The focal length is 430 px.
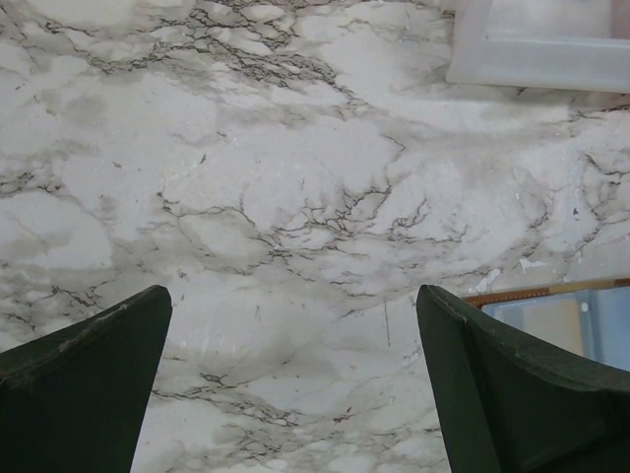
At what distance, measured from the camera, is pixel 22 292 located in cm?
27.4

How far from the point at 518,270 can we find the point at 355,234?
0.107 m

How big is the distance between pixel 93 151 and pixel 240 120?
0.097 meters

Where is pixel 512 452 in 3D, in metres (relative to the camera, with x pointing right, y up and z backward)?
(0.038, -0.042, -0.081)

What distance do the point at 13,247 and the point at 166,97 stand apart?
13.9 cm

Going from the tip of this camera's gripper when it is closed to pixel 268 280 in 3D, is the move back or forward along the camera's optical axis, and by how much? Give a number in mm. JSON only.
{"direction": "forward", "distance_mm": 124}

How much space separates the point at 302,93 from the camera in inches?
10.67

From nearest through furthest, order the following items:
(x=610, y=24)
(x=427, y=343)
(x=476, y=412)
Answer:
(x=476, y=412)
(x=427, y=343)
(x=610, y=24)

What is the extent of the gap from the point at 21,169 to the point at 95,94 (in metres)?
0.069

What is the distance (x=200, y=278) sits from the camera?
0.273m

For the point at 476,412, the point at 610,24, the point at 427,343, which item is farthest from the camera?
the point at 610,24

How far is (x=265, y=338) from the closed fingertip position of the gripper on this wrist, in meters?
0.135

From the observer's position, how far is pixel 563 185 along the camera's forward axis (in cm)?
27.2

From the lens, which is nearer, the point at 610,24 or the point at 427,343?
the point at 427,343

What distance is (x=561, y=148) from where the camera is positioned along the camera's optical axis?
0.271 meters

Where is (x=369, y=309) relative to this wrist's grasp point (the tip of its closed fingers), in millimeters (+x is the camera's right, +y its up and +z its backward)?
(42, -26, -124)

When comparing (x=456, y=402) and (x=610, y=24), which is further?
(x=610, y=24)

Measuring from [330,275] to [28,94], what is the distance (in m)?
0.225

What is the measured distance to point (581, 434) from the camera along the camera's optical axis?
61mm

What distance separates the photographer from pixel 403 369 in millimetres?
274

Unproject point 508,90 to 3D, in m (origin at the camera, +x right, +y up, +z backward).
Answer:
(0.123, 0.093, -0.270)

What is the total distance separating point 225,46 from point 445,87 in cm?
14.2

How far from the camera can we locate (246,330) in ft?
0.898

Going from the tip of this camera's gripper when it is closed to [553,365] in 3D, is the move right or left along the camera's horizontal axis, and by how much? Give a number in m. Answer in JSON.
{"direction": "right", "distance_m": 0.051}

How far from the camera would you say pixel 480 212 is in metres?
0.272

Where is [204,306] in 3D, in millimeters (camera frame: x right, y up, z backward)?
(-71, -45, -274)

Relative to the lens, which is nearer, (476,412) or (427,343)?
(476,412)
